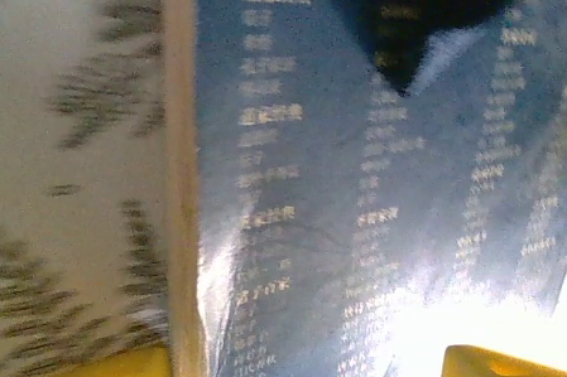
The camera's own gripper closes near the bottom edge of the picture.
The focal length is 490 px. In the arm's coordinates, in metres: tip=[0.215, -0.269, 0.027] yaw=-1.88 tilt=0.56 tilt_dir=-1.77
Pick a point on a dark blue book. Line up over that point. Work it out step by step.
Dark blue book: pixel (351, 209)
Where the gripper would land: (292, 351)
Error right in the picture ≈ 0.014 m
Error up in the picture ≈ 0.028 m
Picture right, in the arm's axes = (cos(yaw), sin(yaw)) = (cos(-1.88), sin(-1.88)) = (-0.304, -0.953)
Picture up, in the arm's axes = (-sin(yaw), cos(yaw)) = (0.953, -0.304)
Move = error right × picture right + error up × picture up = 0.014 × (-0.304, -0.953) + 0.028 × (0.953, -0.304) = (0.022, -0.022) m
Target = tip + move = (0.215, -0.269) + (0.022, -0.022) = (0.237, -0.291) m
Distance to move = √(0.022² + (-0.022)²) = 0.031 m
Lined up before the move (within 0.02 m)? 0.031 ≥ 0.02, so no
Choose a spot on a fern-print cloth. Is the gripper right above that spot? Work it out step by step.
Fern-print cloth: pixel (29, 245)
Where the gripper would land: (292, 351)
Error right in the picture ≈ -0.040 m
Error up in the picture ≈ 0.032 m
Picture right, in the arm's axes = (cos(yaw), sin(yaw)) = (cos(-1.88), sin(-1.88)) = (-0.304, -0.953)
Picture up, in the arm's axes = (-sin(yaw), cos(yaw)) = (0.953, -0.304)
Move = error right × picture right + error up × picture up = -0.040 × (-0.304, -0.953) + 0.032 × (0.953, -0.304) = (0.043, 0.028) m
Target = tip + move = (0.215, -0.269) + (0.043, 0.028) = (0.258, -0.241) m
Distance to move = √(0.043² + 0.028²) = 0.051 m
Lined up (within 0.02 m)? 0.051 ≥ 0.02, so no
